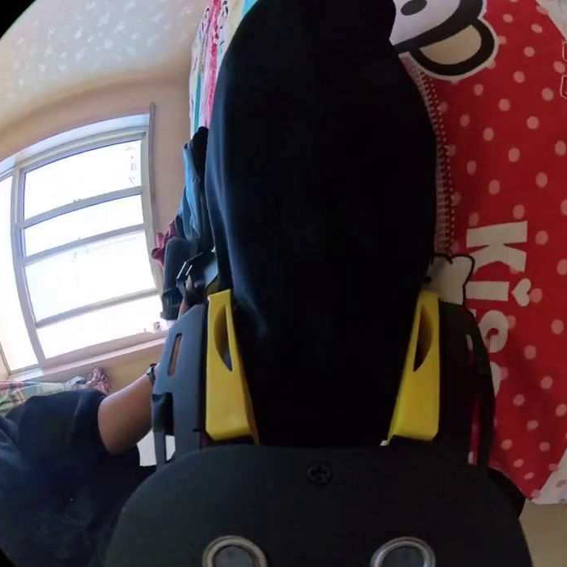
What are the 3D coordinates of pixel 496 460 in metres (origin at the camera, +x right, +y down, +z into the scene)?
(0.132, 0.114, 0.075)

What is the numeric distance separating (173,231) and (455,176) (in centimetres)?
89.7

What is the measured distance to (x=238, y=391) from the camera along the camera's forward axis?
69mm

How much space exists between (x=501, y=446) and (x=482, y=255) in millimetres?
122

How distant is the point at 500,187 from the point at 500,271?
4.5 cm

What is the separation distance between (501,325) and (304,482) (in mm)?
120

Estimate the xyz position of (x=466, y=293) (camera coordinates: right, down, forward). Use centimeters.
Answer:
(10.2, 0.5, 10.1)

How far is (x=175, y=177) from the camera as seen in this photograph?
1.424m

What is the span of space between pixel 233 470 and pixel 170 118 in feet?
6.363

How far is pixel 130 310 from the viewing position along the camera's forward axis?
1.584 m

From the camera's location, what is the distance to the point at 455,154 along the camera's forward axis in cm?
9.4

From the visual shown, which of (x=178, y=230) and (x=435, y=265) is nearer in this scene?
(x=435, y=265)

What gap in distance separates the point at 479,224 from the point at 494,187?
2.2cm

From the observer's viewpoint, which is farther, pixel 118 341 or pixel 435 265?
pixel 118 341

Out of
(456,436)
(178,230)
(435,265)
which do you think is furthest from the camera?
(178,230)

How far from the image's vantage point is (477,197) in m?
0.089

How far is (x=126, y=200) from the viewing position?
1.493 m

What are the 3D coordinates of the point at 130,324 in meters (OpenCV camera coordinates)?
(-1.211, 0.300, 1.586)

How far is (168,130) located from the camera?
1330mm

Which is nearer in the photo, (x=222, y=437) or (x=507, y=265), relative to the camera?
(x=222, y=437)

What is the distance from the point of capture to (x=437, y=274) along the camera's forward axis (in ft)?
0.389

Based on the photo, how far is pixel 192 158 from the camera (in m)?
0.644

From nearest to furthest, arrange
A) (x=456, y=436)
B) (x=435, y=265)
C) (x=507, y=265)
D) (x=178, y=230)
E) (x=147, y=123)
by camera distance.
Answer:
1. (x=456, y=436)
2. (x=507, y=265)
3. (x=435, y=265)
4. (x=178, y=230)
5. (x=147, y=123)
